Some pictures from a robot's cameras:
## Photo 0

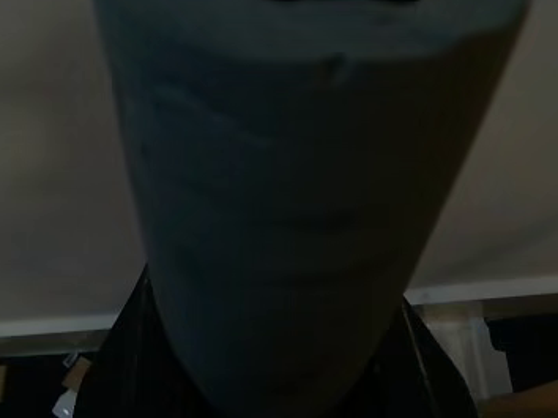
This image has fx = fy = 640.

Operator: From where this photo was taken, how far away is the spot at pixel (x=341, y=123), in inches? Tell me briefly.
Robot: Roughly 2.1 in from the viewpoint.
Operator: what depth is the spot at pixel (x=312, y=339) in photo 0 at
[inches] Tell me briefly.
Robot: About 2.4 in from the camera.
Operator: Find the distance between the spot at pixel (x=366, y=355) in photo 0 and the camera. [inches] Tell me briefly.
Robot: Approximately 2.8 in.
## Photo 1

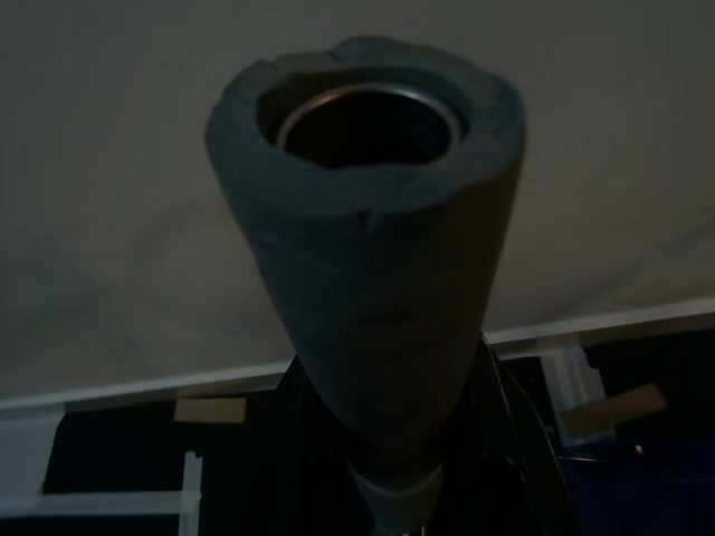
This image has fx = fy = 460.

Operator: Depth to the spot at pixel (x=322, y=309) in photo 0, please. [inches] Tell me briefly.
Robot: Maybe 2.3 in.
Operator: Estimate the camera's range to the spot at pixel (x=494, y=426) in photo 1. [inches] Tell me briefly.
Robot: Looks like 2.5 in.
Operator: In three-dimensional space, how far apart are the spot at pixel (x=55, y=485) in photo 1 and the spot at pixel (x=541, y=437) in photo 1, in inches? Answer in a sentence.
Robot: The distance is about 35.7 in.
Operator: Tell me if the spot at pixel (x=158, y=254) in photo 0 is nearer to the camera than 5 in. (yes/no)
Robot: Yes
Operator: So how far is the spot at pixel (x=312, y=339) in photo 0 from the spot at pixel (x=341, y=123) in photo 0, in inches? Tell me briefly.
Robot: approx 0.8 in
